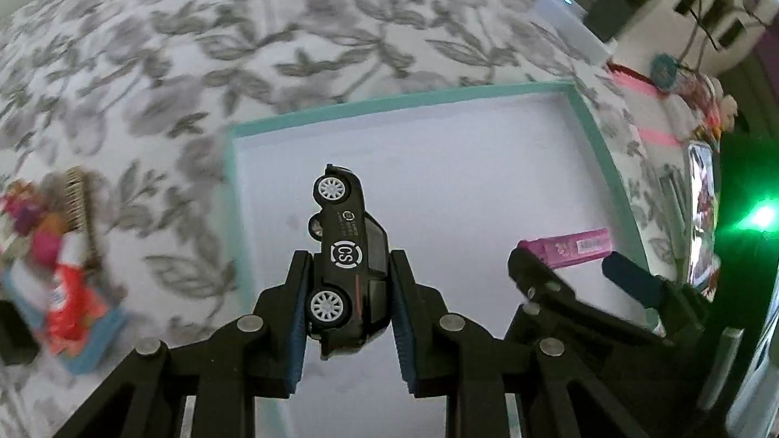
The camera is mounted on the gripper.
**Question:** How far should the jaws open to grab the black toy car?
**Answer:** 25 mm or so.

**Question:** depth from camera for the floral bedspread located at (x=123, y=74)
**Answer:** It's about 259 mm away.

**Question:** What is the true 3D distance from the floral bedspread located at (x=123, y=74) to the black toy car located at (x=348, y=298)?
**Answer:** Straight line: 298 mm.

